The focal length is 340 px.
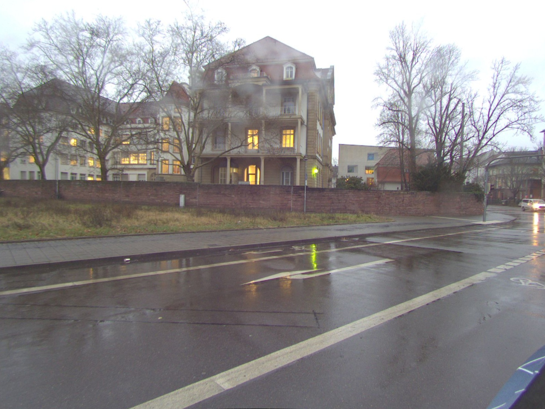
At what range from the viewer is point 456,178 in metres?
32.8

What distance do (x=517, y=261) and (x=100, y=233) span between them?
39.5ft

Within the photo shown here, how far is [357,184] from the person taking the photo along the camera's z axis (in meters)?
30.9

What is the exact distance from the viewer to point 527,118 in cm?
3244

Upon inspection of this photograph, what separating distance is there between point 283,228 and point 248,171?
101ft

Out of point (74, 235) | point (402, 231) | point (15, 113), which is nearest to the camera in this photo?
point (74, 235)

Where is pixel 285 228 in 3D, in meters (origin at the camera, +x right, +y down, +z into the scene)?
(0.57, 1.04, 15.00)

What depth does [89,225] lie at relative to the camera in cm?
1185

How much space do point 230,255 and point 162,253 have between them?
5.84 feet

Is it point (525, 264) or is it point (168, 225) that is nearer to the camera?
point (525, 264)

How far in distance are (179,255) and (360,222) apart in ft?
44.2

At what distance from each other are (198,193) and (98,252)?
24.7m

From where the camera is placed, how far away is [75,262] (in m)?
7.38

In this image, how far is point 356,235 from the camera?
48.2 ft

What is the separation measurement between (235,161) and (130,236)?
115 ft

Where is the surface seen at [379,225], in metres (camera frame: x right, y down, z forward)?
(5.78, 1.09, 18.66)

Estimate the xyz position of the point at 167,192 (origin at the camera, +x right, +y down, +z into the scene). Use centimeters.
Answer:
(-1058, -121, 3349)

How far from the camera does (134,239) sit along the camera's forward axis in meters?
10.3

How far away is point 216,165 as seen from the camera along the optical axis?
46165 mm

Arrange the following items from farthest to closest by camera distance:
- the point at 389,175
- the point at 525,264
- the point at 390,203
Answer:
the point at 389,175 → the point at 390,203 → the point at 525,264

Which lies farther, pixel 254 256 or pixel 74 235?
pixel 74 235

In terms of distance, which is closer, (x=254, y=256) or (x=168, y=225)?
(x=254, y=256)

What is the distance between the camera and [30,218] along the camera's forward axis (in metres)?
11.7
